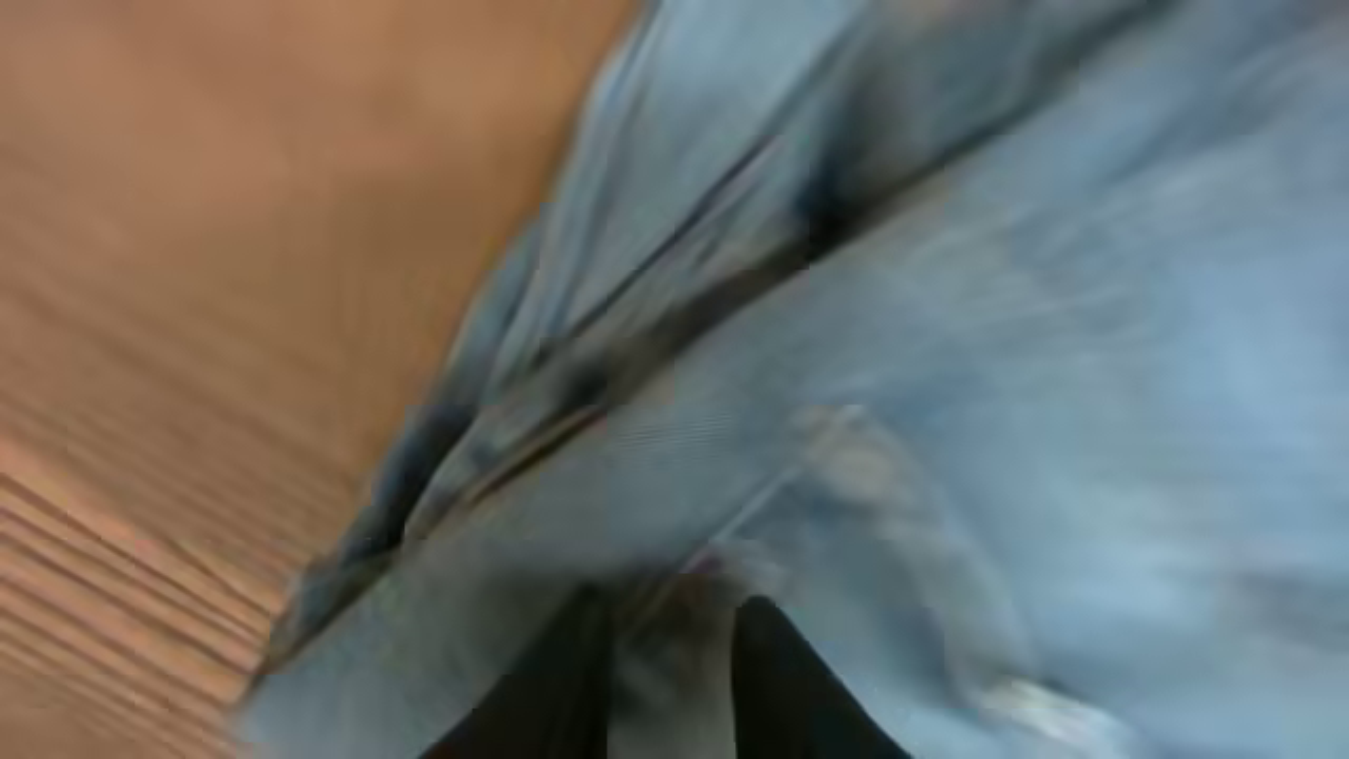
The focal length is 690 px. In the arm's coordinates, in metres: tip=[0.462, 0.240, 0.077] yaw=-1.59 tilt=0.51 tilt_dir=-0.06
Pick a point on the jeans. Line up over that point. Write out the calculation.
Jeans: pixel (951, 422)
Spot straight below the gripper: (667, 535)
Gap right in the image ~ 0.074 m
Gap up in the image ~ 0.027 m
Image right, in the arm's axes = (cos(yaw), sin(yaw)) = (cos(-1.59), sin(-1.59)) = (-0.019, -1.000)
Image up, in the arm's axes = (-sin(yaw), cos(yaw)) = (1.000, -0.019)
Move = gap right * image right + gap up * image up = 0.074 * (-0.019, -1.000) + 0.027 * (1.000, -0.019) = (0.026, -0.075) m
Target = tip + move = (0.462, 0.240) + (0.026, -0.075) = (0.488, 0.165) m
Distance to move = sqrt(0.026**2 + (-0.075)**2) = 0.079 m
Lined up before the move (within 0.02 m)? 0.079 >= 0.02, so no
